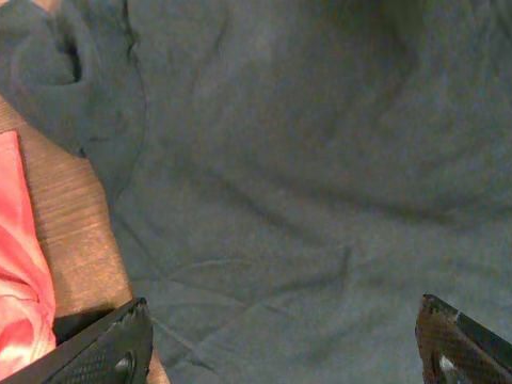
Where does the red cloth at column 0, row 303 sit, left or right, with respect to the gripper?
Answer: Left
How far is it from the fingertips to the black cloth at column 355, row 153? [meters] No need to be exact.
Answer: About 0.21 meters
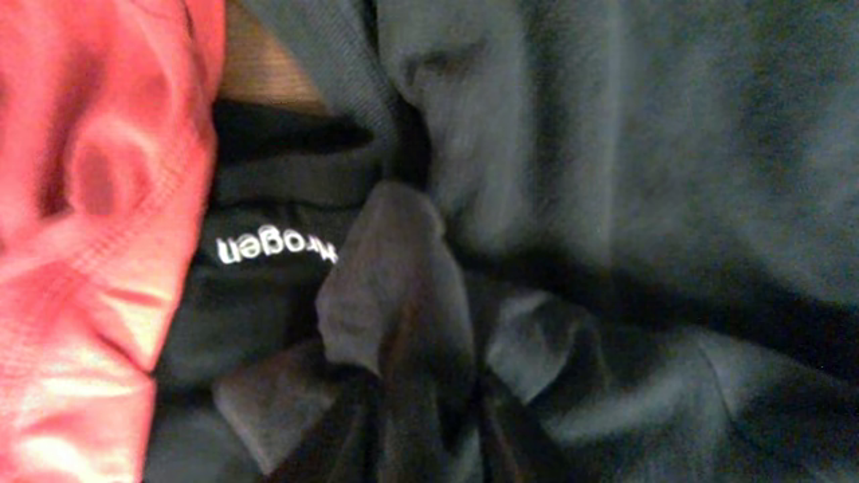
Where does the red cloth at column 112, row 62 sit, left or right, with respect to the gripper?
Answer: Left
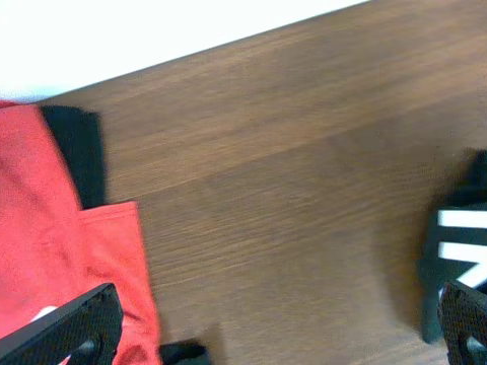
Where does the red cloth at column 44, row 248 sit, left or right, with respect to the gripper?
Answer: Left
